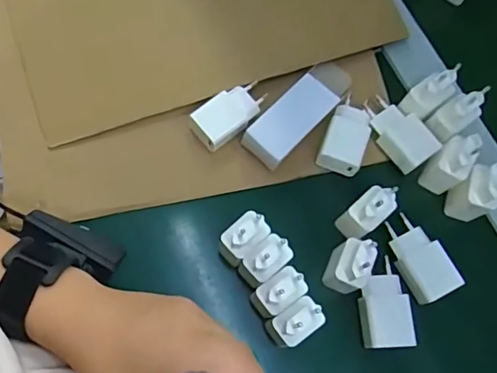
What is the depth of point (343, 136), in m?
0.467
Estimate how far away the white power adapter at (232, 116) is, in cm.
48.0
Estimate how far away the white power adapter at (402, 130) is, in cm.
48.5
